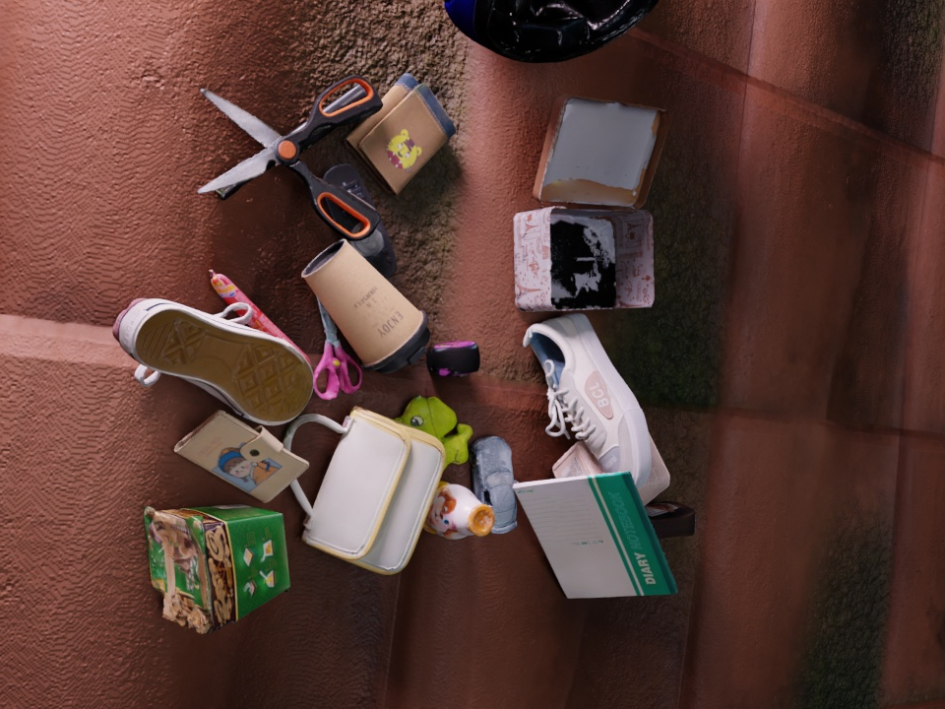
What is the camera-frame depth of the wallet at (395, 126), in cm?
102.9
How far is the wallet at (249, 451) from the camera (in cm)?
92.4
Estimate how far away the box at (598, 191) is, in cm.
113.4
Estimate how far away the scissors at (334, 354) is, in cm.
100.6
